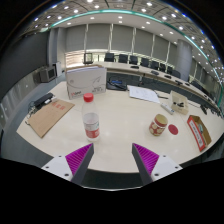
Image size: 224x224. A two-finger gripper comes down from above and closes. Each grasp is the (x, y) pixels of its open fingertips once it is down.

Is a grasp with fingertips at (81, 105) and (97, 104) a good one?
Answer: Yes

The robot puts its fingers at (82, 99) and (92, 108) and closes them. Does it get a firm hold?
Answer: Yes

